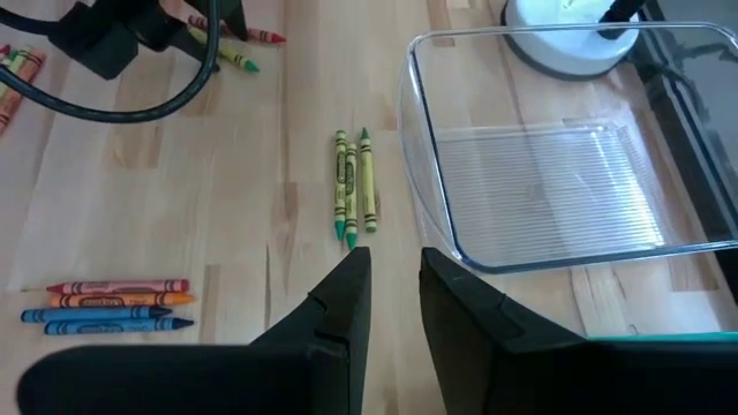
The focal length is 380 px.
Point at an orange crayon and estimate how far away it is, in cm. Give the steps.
Position in the image: (163, 299)
Endpoints: (50, 301), (194, 299)
Size in pixels = sqrt((194 - 50)^2 + (301 - 299)^2) = 144 px
Physical size: about 9.3 cm
Distance from the camera = focal length * physical size / size in pixels = 380 * 9.3 / 144 = 24.5 cm
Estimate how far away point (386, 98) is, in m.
0.338
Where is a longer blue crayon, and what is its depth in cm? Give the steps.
Position in the image: (147, 324)
Endpoints: (44, 328), (191, 324)
Size in pixels = sqrt((191 - 44)^2 + (328 - 324)^2) = 147 px
Physical size: about 9.2 cm
Distance from the camera = focal length * physical size / size in pixels = 380 * 9.2 / 147 = 23.8 cm
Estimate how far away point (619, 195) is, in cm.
31.8
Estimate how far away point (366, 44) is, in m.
0.360
